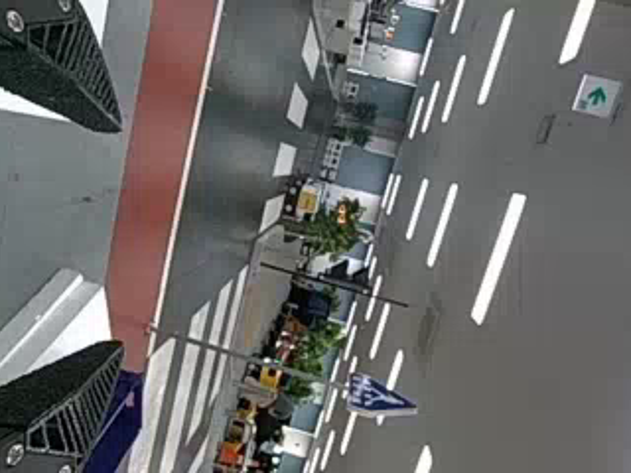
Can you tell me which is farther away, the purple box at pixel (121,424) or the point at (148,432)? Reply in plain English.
The more distant is the point at (148,432).

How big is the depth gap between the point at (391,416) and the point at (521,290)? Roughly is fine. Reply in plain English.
Close to 2.9 m.

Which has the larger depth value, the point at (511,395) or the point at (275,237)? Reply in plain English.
The point at (275,237) is the more distant one.

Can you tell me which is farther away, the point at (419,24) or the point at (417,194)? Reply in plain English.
the point at (419,24)

